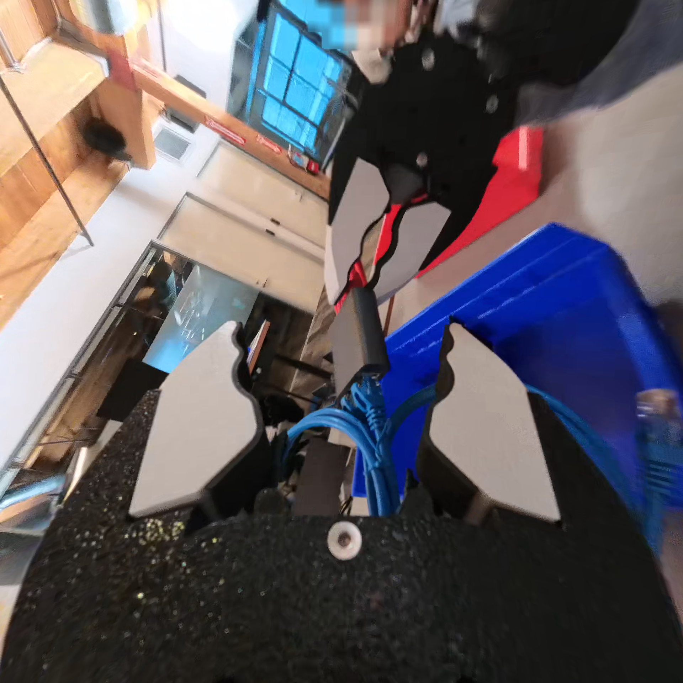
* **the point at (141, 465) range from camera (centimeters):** 6.5
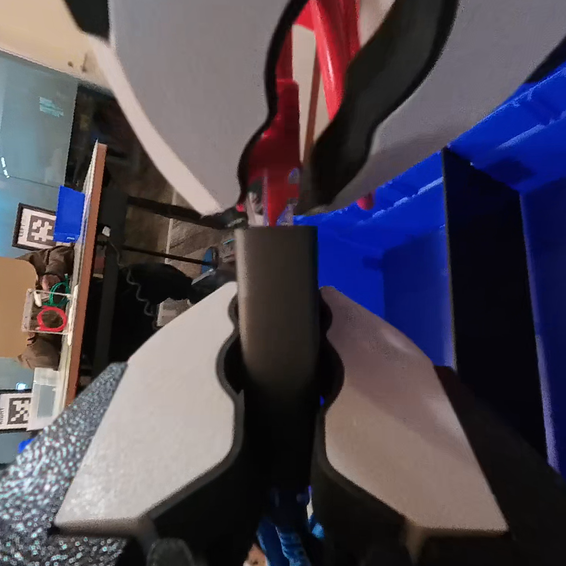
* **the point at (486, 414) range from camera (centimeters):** 8.0
